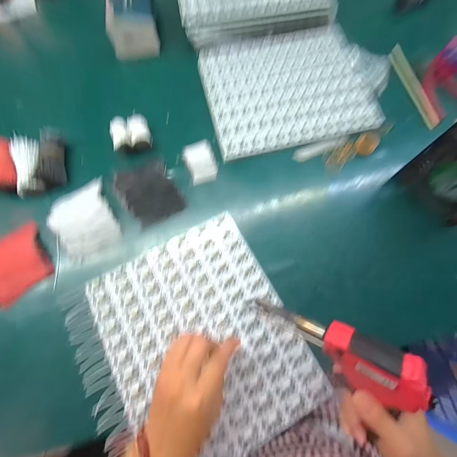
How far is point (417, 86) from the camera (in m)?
0.471
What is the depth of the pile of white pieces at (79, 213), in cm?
39.3
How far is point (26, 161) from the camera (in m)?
0.396
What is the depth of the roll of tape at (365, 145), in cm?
43.3
